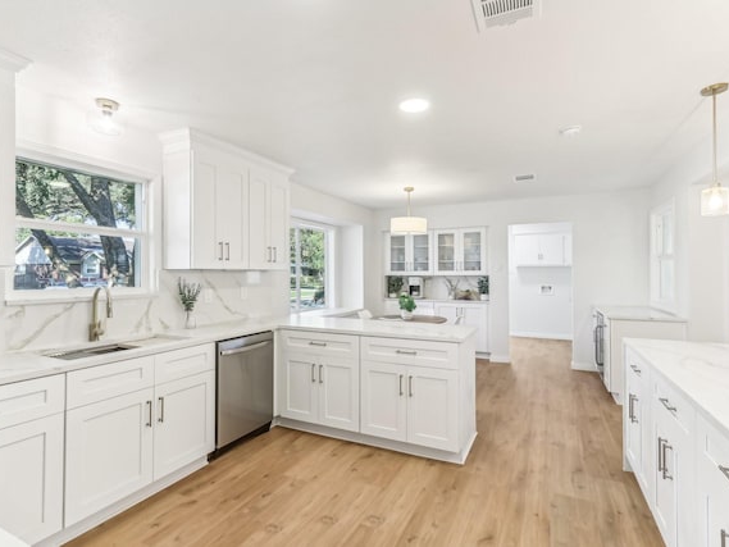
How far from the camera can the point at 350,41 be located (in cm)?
181

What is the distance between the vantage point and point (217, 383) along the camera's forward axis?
114 inches

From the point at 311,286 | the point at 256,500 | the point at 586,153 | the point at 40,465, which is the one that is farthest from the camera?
the point at 311,286

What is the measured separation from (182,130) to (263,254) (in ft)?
4.03

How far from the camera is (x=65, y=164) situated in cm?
259

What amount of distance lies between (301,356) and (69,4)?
2.61m

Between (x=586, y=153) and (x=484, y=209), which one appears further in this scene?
(x=484, y=209)

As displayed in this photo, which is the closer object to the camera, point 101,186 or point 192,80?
point 192,80

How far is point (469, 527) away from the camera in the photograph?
82.9 inches

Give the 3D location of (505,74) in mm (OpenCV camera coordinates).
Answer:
(775, -1089, 2104)

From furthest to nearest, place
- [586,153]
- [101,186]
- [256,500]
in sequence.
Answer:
1. [586,153]
2. [101,186]
3. [256,500]

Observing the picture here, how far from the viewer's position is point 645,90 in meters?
2.26

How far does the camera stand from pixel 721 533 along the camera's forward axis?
1219mm

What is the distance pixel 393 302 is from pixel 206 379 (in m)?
4.28

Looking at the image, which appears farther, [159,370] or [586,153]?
[586,153]

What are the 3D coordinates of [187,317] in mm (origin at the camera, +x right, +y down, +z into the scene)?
(-1470, 365, 3261)

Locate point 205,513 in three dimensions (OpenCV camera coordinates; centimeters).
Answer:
(-92, 139, 226)

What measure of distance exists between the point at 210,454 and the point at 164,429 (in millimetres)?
521

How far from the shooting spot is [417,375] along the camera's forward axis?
2.84 m

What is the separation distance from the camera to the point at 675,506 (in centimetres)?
164

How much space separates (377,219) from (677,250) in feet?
13.8

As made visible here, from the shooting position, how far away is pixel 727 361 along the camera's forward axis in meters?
1.96

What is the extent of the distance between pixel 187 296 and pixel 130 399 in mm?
1080
